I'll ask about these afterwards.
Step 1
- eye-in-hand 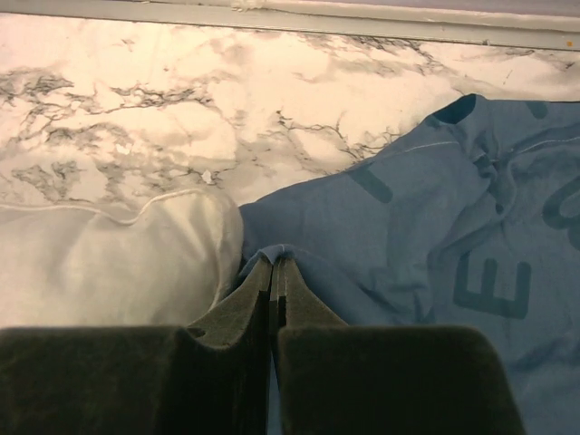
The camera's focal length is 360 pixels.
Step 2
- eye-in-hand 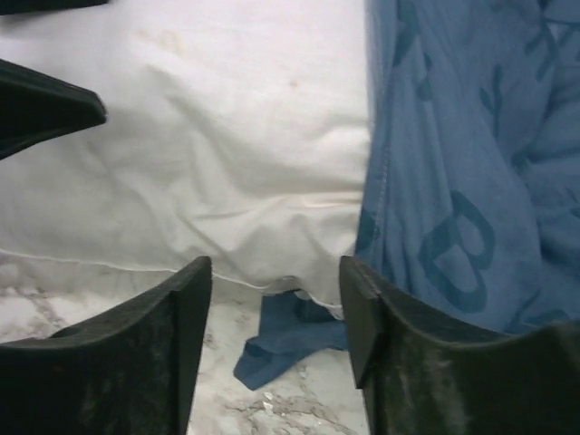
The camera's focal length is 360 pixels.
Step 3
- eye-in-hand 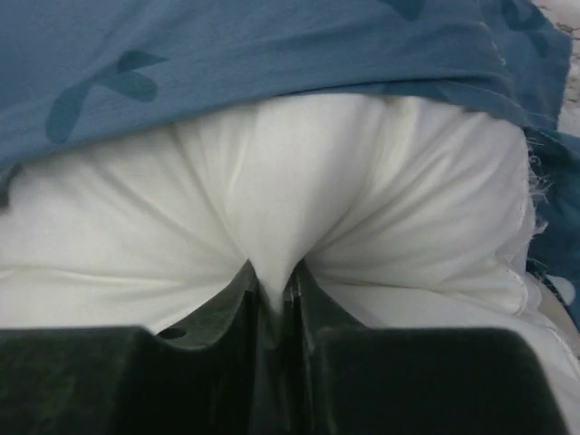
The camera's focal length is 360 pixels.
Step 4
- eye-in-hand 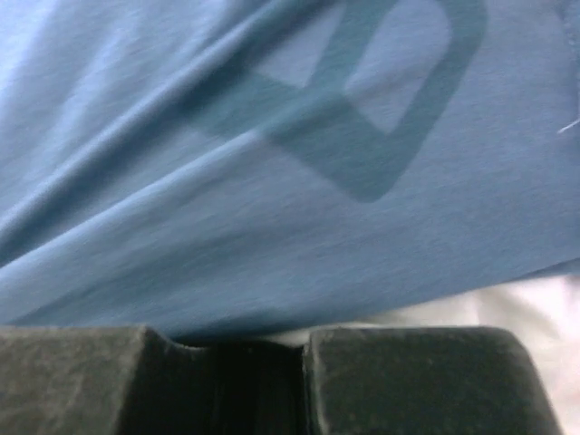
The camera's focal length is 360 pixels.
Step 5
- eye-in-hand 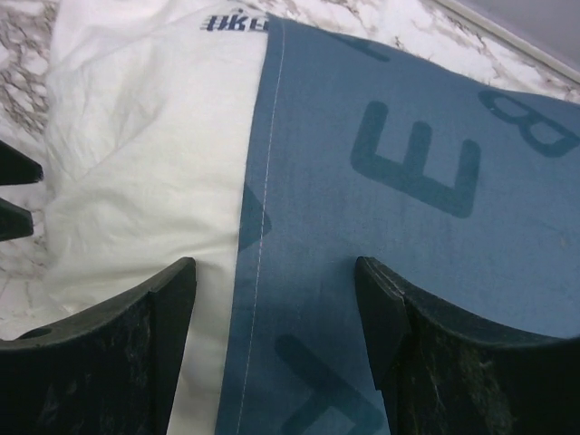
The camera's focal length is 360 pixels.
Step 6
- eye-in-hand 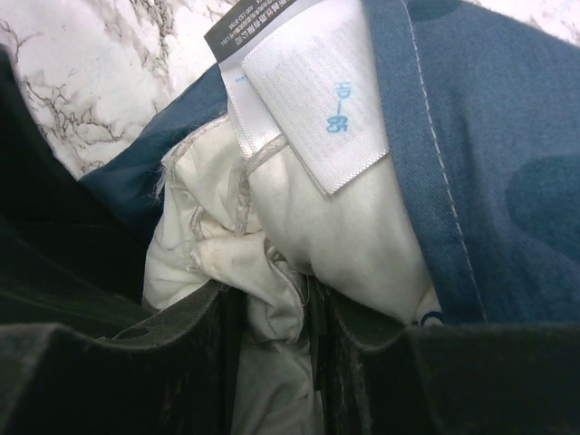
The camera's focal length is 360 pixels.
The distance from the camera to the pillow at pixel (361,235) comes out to 9.0 cm.
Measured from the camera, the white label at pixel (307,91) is 9.7 cm away.
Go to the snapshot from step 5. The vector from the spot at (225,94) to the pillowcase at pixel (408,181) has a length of 9.3 cm.
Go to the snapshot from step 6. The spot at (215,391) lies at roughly 8.5 cm from the camera.
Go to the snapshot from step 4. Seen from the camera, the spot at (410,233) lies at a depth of 13.6 cm.
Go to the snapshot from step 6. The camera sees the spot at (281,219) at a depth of 9.9 cm.
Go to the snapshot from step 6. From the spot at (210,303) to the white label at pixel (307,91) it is 6.2 cm.
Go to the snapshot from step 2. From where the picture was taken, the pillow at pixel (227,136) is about 18.8 cm away.
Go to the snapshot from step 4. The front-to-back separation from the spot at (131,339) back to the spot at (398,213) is 10.5 cm.
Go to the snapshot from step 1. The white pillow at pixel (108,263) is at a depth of 13.7 cm.
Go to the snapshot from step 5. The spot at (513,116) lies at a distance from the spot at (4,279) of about 44.1 cm.
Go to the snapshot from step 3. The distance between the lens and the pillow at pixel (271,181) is 11.9 cm.
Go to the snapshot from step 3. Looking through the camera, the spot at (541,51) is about 24.2 cm away.
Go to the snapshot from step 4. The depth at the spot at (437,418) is 2.9 cm.
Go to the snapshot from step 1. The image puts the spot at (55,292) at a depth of 12.6 cm.
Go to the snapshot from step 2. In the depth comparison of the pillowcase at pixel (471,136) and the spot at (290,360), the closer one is the pillowcase at pixel (471,136).
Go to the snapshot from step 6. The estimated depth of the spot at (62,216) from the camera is 14.0 cm.
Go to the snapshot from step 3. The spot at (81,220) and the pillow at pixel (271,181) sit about 8.3 cm from each other.
